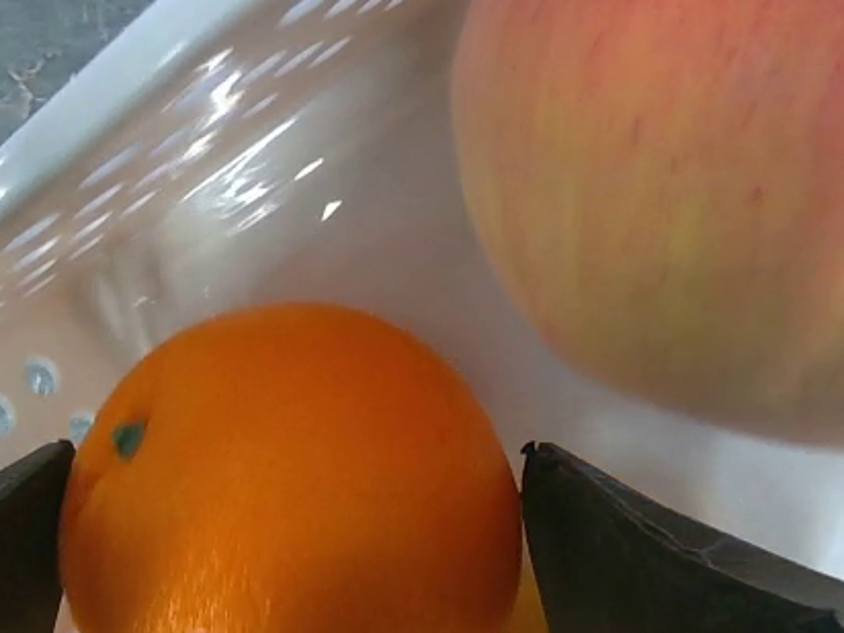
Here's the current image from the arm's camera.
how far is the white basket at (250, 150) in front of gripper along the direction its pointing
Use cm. 4.8 centimeters.
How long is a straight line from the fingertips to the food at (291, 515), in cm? 4.5 centimeters.
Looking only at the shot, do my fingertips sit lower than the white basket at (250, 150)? Yes.
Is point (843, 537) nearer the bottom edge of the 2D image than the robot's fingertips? Yes.
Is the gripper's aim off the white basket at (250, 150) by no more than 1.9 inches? Yes.
